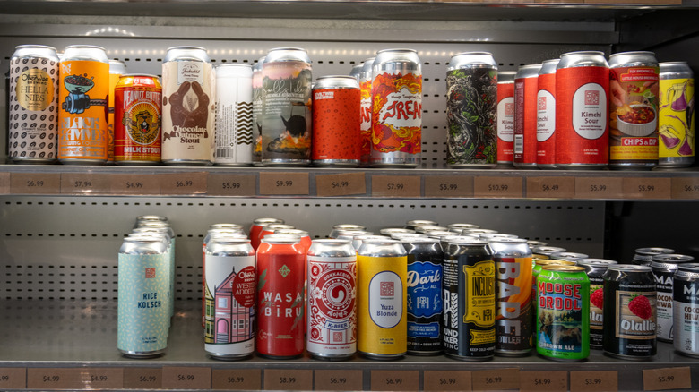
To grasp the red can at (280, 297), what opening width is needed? ~5.9cm.
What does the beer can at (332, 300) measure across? ~6.1cm.
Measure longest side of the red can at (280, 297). ~16.0cm.
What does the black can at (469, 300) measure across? ~6.6cm.
